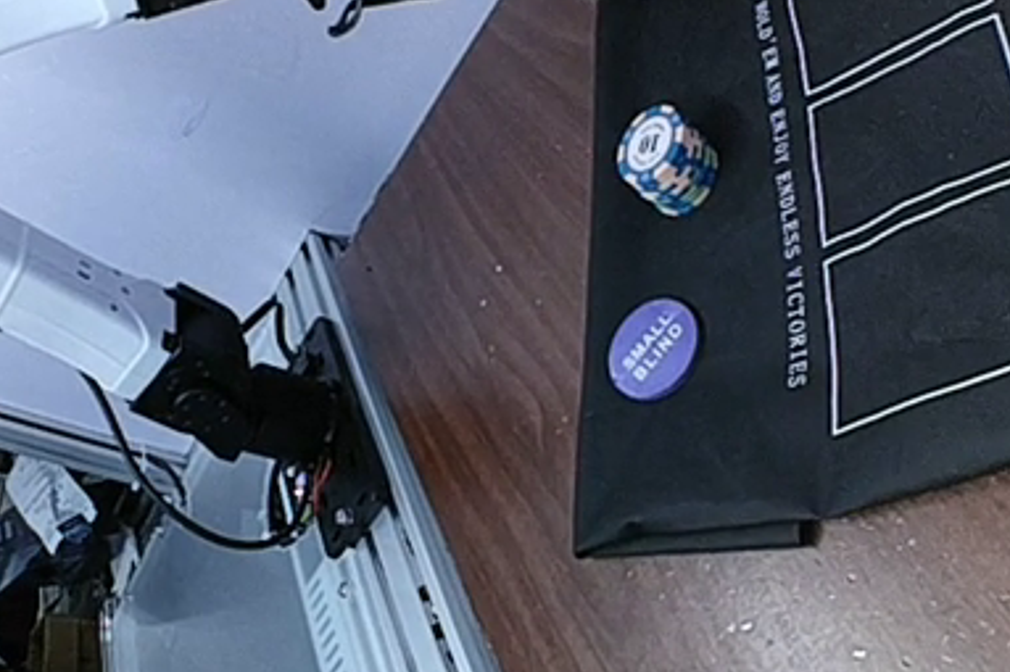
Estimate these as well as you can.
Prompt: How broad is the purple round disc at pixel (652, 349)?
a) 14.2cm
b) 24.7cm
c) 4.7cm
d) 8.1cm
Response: c)

